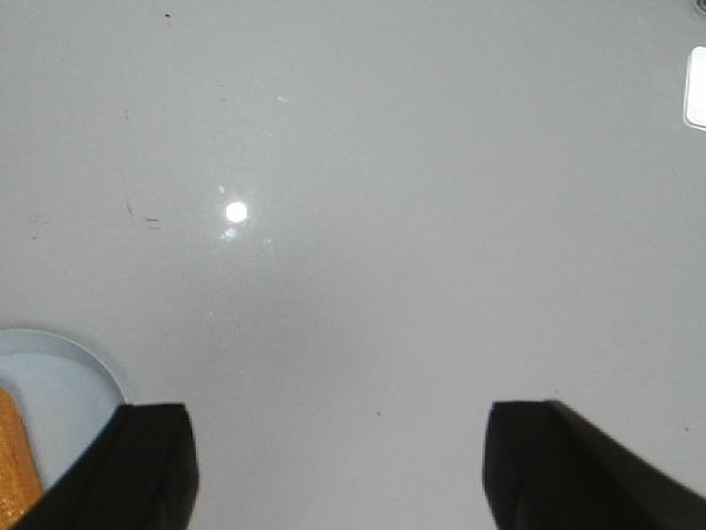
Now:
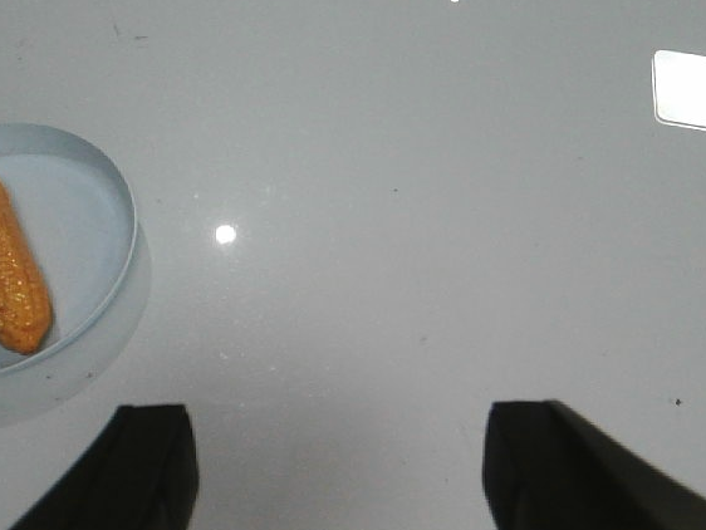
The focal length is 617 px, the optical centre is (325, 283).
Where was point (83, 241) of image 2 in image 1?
hidden
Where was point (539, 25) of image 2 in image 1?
[540, 229]
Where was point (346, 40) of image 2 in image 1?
[350, 235]
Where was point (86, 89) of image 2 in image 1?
[96, 279]
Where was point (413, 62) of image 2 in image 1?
[413, 265]
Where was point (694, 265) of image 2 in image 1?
hidden
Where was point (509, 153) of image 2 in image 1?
[494, 381]
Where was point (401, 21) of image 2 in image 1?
[405, 216]
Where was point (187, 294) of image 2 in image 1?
hidden
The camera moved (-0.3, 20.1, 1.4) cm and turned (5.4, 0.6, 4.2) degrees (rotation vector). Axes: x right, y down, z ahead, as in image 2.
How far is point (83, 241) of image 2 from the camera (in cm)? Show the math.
Same point in image 1: hidden, so can't triangulate
Depth by eye ≈ 40.6 cm
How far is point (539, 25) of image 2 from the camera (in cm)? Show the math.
Same point in image 1: (540, 229)
Lens distortion: small
Without the rotation = (540, 229) rotated by (-5.4, -0.6, -4.2) degrees = (529, 272)
Shift in y = 272 - 25 = 247 px
Pixels from centre = 272 - 283 = -11 px
Depth = (focal length · move down - pixels from centre · move ahead) / shift = (617 · 20.1 - (-11) · 1.4) / 247 = (12401.7 - (-15.4)) / 247 = 12417.1 / 247 = 50.3 cm
